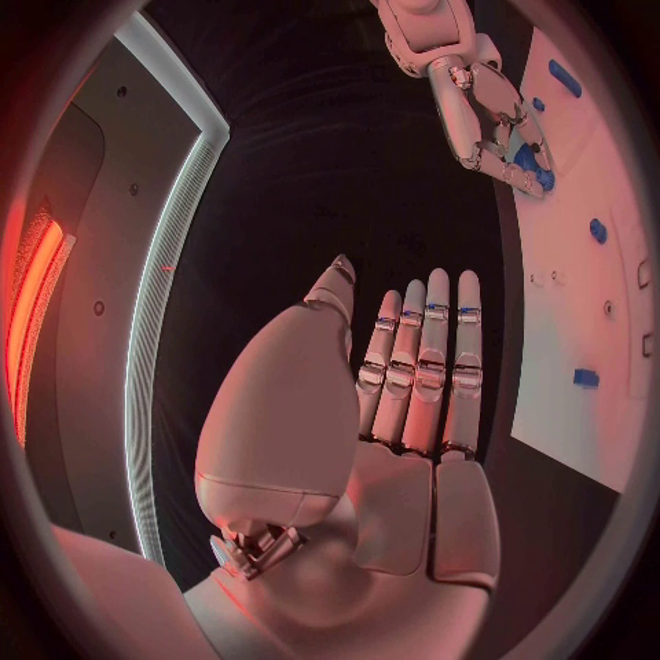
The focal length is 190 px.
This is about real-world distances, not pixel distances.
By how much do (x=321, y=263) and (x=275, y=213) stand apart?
0.34 meters

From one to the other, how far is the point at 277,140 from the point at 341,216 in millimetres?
694

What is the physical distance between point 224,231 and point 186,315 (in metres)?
0.44

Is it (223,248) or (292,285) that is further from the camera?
(223,248)

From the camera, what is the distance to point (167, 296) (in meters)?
0.97

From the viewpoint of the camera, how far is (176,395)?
2.753ft

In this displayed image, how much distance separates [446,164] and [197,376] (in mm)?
1395

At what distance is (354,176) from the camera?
26.95 inches

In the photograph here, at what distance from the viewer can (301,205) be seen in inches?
29.02

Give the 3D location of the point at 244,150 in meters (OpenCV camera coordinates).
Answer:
(-0.604, -0.979, 0.961)

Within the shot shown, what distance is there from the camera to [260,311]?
0.72 m

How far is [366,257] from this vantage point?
0.62 metres

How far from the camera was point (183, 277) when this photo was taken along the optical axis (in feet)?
3.09

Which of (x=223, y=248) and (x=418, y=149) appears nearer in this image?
(x=418, y=149)

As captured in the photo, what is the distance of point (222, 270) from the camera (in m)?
0.83

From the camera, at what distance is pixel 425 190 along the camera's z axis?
593 mm

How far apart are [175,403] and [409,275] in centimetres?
130.0

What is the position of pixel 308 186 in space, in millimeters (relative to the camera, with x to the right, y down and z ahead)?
(-109, -518, 743)

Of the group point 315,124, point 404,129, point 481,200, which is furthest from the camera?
point 315,124

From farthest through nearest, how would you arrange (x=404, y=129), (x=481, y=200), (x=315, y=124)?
1. (x=315, y=124)
2. (x=404, y=129)
3. (x=481, y=200)

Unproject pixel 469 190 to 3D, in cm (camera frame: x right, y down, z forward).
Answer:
(53.5, -44.0, 53.9)

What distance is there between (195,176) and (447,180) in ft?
5.07

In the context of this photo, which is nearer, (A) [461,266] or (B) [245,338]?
(A) [461,266]
